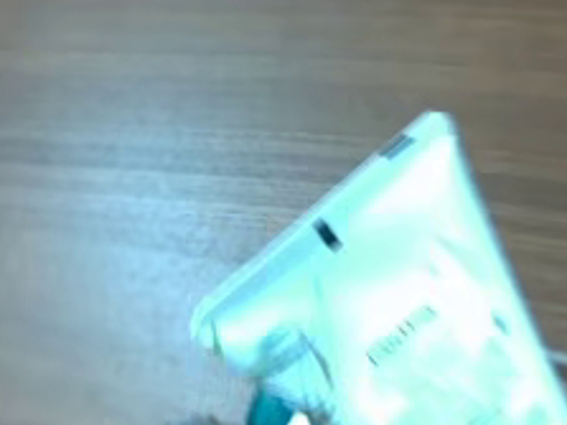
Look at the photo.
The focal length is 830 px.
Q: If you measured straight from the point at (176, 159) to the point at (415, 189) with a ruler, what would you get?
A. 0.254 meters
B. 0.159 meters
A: A
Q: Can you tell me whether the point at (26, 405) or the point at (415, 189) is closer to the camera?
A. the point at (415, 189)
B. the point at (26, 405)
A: A
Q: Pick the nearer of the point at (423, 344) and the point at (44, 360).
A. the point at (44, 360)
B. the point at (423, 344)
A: B
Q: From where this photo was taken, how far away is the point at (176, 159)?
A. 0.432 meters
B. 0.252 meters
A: A
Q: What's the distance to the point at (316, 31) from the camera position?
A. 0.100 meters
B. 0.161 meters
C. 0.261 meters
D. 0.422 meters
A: D
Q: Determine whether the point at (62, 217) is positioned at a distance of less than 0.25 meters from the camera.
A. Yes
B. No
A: B
